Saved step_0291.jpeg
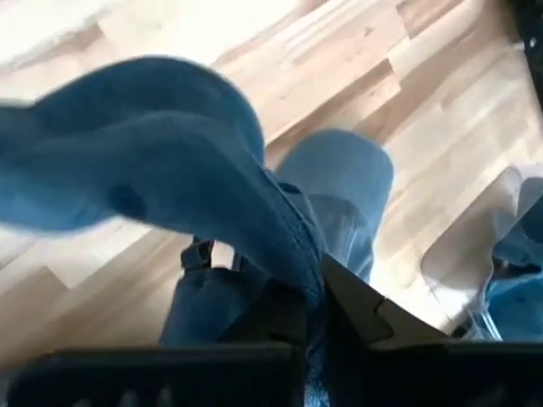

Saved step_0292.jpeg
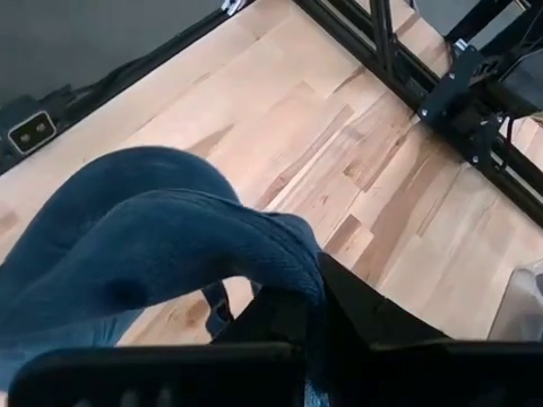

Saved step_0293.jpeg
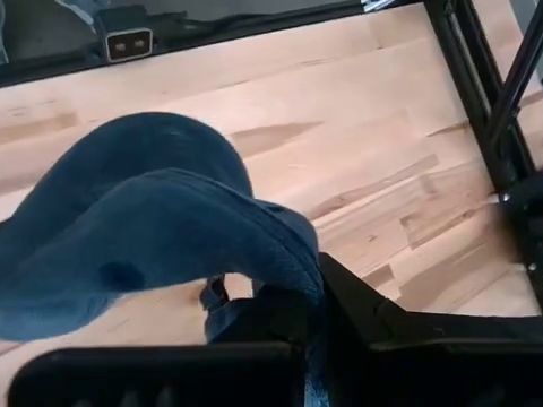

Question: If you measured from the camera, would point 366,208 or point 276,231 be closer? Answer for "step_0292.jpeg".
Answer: point 276,231

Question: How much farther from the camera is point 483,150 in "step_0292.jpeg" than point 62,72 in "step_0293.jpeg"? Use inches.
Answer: 8.0

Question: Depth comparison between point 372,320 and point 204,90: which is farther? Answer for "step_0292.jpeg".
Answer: point 204,90

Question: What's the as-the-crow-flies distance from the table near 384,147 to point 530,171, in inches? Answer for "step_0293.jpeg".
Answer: 10.0

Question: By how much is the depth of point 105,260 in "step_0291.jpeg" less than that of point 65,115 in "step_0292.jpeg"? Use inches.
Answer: 2.8

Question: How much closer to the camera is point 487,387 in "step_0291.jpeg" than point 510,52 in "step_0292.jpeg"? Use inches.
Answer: 16.6

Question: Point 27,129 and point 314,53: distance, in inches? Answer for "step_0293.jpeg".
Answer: 12.9

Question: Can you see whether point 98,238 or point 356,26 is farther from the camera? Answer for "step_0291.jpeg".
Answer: point 356,26

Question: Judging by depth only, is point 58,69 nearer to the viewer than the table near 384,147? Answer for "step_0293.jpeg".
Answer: Yes

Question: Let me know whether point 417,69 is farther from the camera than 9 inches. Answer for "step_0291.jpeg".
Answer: Yes

